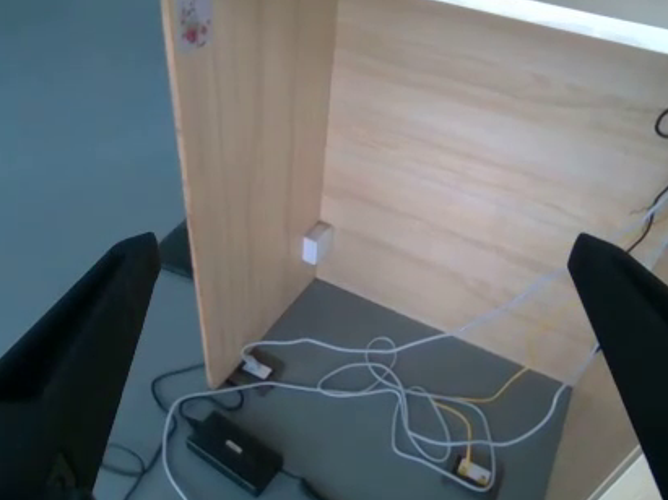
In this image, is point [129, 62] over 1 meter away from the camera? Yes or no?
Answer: yes
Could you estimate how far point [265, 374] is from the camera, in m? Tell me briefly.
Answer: The camera is 1.28 meters from point [265, 374].
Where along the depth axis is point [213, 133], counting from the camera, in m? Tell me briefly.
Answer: It's about 0.85 meters away.
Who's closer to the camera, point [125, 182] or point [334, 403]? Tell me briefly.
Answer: Point [334, 403] is nearer.
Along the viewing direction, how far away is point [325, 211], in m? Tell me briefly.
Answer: I'd estimate 1.38 meters.
